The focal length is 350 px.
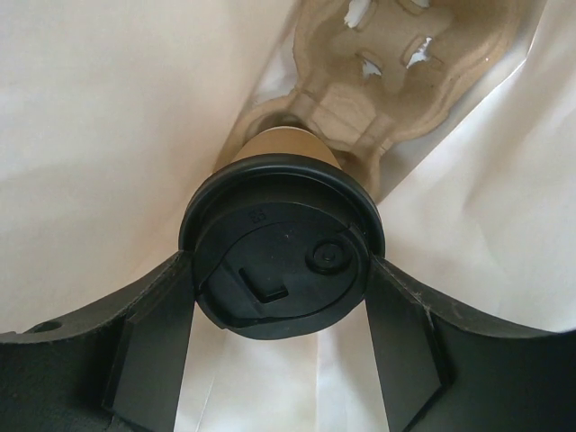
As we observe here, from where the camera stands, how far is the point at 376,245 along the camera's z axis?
147 mm

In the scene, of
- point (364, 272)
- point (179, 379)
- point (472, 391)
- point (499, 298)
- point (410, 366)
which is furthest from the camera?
point (499, 298)

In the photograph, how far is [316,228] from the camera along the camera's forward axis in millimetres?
134

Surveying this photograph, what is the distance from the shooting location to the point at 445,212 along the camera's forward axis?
0.819ft

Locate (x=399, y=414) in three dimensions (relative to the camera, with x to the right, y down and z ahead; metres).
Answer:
(0.033, 0.058, 0.104)

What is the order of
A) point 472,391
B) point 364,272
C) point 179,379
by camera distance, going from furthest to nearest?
point 364,272 → point 179,379 → point 472,391

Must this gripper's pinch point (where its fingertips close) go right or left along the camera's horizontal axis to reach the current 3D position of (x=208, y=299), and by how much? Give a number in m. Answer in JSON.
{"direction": "left", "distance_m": 0.030}

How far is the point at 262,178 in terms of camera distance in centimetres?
13.7

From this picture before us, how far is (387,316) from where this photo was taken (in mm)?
115

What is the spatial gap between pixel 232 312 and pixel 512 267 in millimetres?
191

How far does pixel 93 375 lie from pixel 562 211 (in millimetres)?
254

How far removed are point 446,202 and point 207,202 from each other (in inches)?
7.06

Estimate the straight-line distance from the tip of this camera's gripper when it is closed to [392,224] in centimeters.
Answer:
14.9

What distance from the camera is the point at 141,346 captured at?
8.8 cm

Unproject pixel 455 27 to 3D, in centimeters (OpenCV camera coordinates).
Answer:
(10.6, -12.1, 22.2)

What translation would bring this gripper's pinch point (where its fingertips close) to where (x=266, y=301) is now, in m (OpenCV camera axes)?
(-0.006, 0.018, 0.003)

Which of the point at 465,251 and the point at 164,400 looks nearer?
the point at 164,400

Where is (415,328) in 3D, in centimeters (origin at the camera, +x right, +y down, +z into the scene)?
(3.3, 2.8, 9.1)

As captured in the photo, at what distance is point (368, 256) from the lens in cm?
13.9

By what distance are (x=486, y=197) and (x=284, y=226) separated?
0.550 feet

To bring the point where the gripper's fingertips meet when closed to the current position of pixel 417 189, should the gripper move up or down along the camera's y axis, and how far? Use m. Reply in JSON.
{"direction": "up", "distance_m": 0.039}

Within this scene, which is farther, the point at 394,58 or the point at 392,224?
the point at 392,224

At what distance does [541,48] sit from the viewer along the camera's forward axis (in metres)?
0.204

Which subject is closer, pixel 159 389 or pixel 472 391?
pixel 472 391

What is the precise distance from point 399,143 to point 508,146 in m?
0.069

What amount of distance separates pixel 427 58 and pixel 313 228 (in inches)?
6.81

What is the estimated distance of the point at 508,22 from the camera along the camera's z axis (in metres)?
0.209
